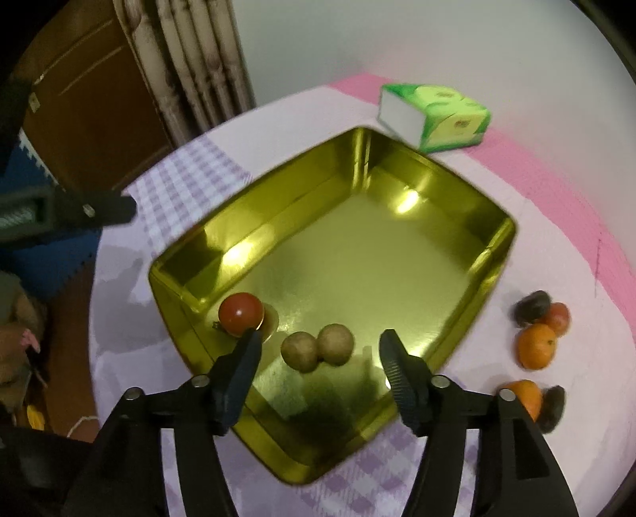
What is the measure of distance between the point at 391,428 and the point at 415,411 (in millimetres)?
88

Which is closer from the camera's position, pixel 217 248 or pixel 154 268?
pixel 154 268

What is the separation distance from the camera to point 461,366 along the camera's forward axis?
0.147 m

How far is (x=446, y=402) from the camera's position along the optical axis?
0.063 m

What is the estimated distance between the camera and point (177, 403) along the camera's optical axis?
0.213 feet

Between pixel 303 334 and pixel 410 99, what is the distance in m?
0.274

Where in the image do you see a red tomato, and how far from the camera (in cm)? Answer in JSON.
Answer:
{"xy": [241, 313], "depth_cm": 15.0}

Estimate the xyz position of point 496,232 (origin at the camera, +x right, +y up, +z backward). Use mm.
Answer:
(150, 34, -168)

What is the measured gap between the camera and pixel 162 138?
861 millimetres

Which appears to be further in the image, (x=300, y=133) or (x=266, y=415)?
(x=300, y=133)

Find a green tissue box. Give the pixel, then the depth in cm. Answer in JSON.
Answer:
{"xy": [435, 115], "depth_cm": 20.8}

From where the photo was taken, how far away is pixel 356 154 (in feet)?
0.744

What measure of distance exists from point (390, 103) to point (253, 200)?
0.733ft

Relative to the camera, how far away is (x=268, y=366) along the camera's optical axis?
15.8 cm

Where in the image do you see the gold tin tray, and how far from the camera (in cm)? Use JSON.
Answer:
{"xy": [493, 255], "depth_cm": 17.8}

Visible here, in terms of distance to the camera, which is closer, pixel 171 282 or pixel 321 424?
pixel 321 424

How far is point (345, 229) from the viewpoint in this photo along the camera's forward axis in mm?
206

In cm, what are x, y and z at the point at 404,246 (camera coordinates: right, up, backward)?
(7.0, 2.2, -19.5)

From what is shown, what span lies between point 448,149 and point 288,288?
0.889ft

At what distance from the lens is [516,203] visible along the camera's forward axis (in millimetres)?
216
